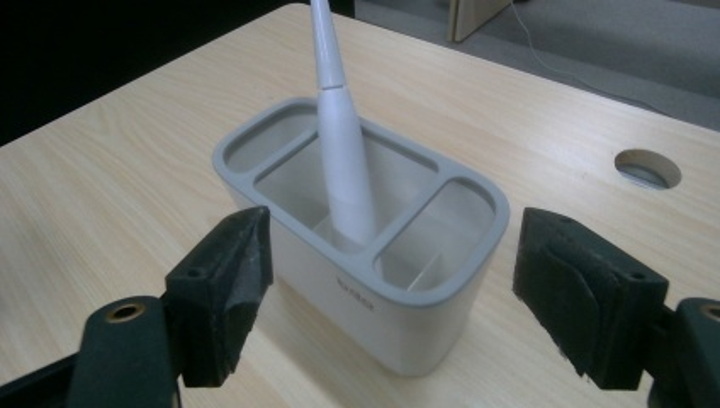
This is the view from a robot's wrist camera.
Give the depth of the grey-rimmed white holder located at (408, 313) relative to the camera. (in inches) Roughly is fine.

5 inches

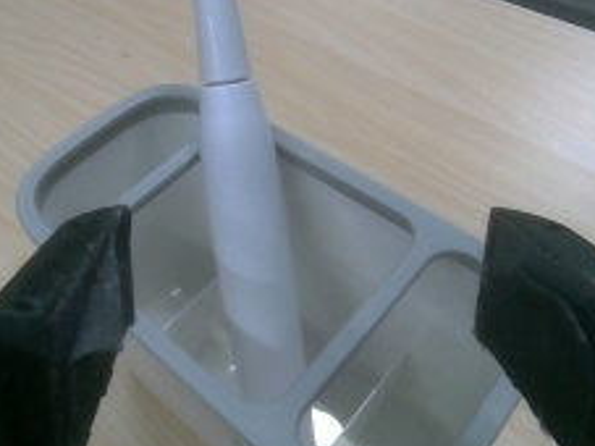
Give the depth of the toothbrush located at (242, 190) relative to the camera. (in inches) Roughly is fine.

7 inches

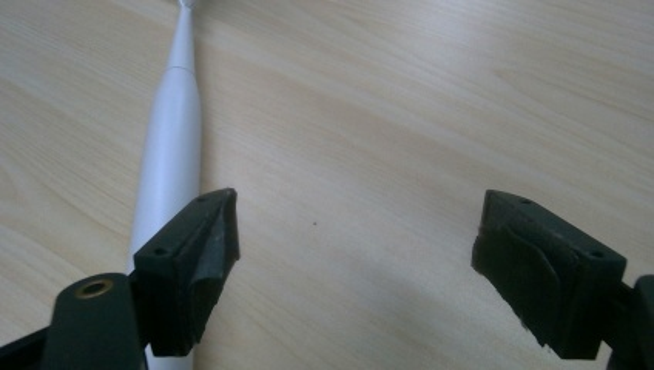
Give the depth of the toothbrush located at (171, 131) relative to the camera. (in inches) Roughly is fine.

6 inches

